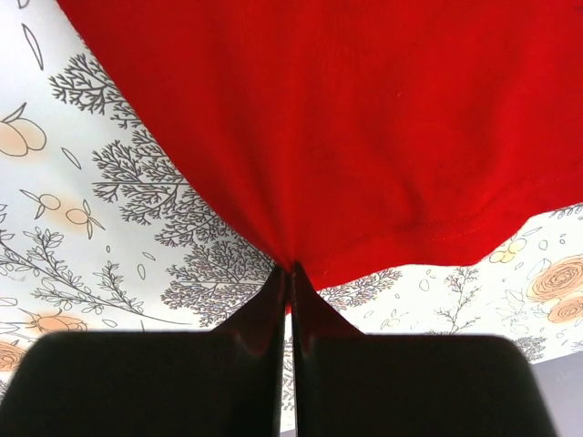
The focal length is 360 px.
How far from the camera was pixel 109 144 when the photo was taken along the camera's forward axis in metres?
0.103

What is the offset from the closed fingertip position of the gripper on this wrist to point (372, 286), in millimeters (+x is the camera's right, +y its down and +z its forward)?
(39, 11, 19)

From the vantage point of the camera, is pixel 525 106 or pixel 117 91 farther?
pixel 525 106

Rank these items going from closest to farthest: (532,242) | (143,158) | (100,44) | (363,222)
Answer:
(100,44), (143,158), (363,222), (532,242)

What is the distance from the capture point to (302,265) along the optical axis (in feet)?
0.482

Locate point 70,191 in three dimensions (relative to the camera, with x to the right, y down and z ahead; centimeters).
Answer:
(-7.0, -1.0, 11.2)

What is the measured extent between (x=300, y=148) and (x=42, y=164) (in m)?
0.077

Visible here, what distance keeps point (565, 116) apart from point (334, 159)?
0.080 metres

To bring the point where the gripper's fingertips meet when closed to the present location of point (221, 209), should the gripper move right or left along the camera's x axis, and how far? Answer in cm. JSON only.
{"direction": "left", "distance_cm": 2.3}

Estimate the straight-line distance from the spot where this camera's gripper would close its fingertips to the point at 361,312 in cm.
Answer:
5.6

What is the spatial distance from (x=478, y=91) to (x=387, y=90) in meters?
0.030

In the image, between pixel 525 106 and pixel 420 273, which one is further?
pixel 420 273

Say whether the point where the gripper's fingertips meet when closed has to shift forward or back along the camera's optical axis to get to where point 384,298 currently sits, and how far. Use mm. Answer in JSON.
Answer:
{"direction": "forward", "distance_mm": 27}

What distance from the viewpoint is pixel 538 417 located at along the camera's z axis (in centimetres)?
2.9

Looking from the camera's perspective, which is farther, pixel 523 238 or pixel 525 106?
pixel 523 238

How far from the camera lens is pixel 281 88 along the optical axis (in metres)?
0.100

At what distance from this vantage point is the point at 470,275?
174mm

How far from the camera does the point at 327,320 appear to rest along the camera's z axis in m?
0.085

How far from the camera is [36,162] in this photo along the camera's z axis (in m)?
0.104

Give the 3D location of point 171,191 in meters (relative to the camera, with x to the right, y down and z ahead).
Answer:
(-0.039, -0.010, 0.117)

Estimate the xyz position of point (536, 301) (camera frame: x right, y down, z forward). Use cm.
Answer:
(13.9, 4.5, 20.2)

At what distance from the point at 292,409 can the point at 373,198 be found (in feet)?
0.290

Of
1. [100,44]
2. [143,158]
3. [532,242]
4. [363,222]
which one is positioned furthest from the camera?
[532,242]

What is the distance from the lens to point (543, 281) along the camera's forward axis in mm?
188

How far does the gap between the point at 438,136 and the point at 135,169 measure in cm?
9.9

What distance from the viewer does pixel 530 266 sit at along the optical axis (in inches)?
6.95
